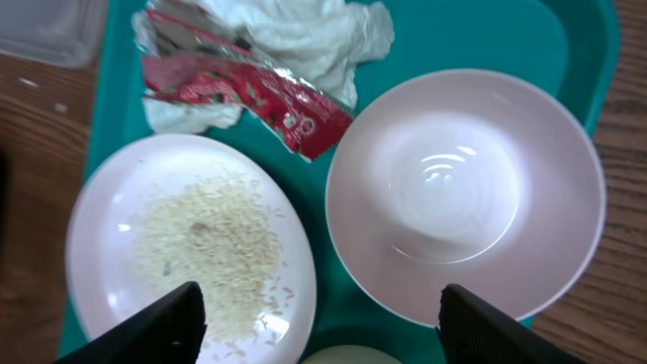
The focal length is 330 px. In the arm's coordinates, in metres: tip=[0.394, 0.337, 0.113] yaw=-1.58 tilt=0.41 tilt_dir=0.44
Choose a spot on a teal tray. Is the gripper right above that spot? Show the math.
Teal tray: pixel (547, 40)
Spot straight below the gripper: (346, 243)
Error right in the picture ≈ 0.103 m
Error up in the picture ≈ 0.107 m
Picture right, in the arm's axes = (cos(yaw), sin(yaw)) = (cos(-1.58), sin(-1.58)) = (-0.009, -1.000)
Picture up, in the arm's axes = (-sin(yaw), cos(yaw)) = (1.000, -0.009)
Move = error right × picture right + error up × picture up = 0.103 × (-0.009, -1.000) + 0.107 × (1.000, -0.009) = (0.106, -0.104) m
Target = tip + move = (0.394, 0.337) + (0.106, -0.104) = (0.500, 0.233) m
Length of the move = √(0.106² + (-0.104)²) = 0.148 m
Lined up (within 0.02 m)? 0.148 ≥ 0.02, so no
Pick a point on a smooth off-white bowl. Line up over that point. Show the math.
Smooth off-white bowl: pixel (466, 197)
Spot straight below the gripper: (346, 243)
Error right in the picture ≈ 0.063 m
Error up in the picture ≈ 0.021 m
Picture right, in the arm's axes = (cos(yaw), sin(yaw)) = (cos(-1.58), sin(-1.58)) = (-0.009, -1.000)
Picture up, in the arm's axes = (-sin(yaw), cos(yaw)) = (1.000, -0.009)
Move = error right × picture right + error up × picture up = 0.063 × (-0.009, -1.000) + 0.021 × (1.000, -0.009) = (0.020, -0.063) m
Target = tip + move = (0.394, 0.337) + (0.020, -0.063) = (0.414, 0.274) m
Length of the move = √(0.020² + (-0.063)²) = 0.066 m
Lined up already (within 0.02 m)? 0.066 ≥ 0.02, so no
